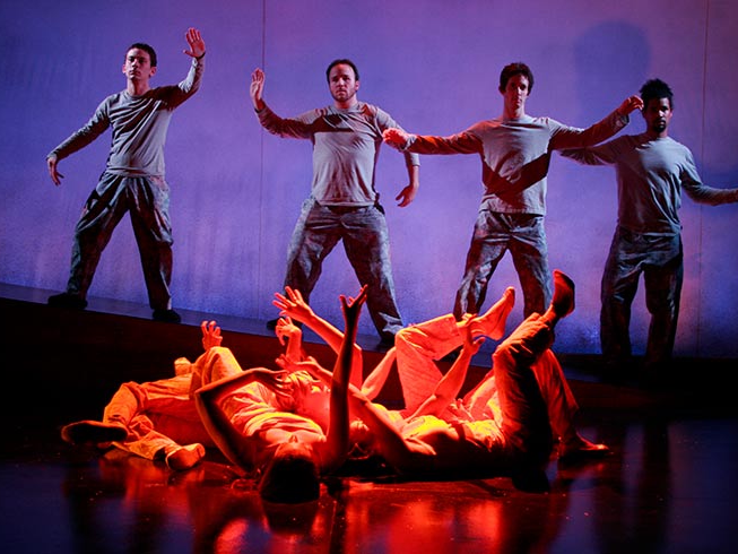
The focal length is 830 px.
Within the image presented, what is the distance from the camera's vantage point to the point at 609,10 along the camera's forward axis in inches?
276

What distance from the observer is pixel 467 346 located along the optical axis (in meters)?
3.56

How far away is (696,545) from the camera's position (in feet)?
8.16

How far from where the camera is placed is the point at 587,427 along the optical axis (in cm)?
452

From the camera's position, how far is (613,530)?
104 inches

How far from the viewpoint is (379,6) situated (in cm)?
713

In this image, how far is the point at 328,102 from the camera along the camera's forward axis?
23.1ft

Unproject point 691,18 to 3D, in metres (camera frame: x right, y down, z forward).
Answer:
(2.74, -2.19, 6.99)

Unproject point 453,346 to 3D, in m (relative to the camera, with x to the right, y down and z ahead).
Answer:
(0.38, 0.31, 3.74)

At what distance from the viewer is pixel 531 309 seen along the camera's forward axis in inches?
216

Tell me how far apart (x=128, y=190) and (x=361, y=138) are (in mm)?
1575

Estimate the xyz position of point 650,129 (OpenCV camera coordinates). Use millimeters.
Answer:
(1968, -1032, 5760)

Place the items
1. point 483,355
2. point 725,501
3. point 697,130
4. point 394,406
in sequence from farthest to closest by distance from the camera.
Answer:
point 697,130 > point 483,355 > point 394,406 > point 725,501

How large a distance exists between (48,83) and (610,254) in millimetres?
4890

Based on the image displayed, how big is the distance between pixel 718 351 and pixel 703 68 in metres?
2.40

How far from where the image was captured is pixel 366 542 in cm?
248

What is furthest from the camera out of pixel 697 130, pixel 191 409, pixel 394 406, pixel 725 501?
pixel 697 130

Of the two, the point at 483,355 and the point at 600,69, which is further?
the point at 600,69

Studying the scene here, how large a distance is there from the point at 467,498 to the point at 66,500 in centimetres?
142

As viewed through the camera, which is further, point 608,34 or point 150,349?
point 608,34

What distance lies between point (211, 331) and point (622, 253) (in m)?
3.01

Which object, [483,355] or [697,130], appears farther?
[697,130]

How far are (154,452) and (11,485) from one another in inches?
23.7
